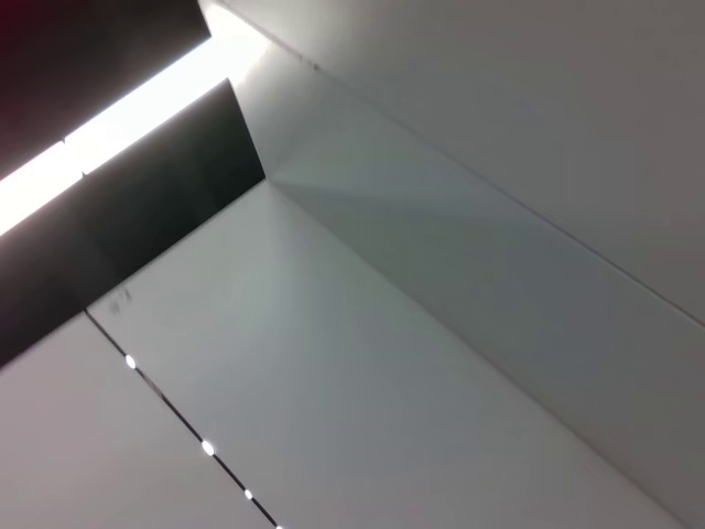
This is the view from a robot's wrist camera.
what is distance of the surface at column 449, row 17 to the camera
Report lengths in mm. 529 millimetres
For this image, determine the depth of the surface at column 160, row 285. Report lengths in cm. 103.4 centimetres
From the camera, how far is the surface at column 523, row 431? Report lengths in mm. 894 millimetres
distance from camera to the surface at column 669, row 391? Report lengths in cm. 65.2 centimetres
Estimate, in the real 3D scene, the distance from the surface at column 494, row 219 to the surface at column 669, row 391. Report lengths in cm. 23.6 centimetres
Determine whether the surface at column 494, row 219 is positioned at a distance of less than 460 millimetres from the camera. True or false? false
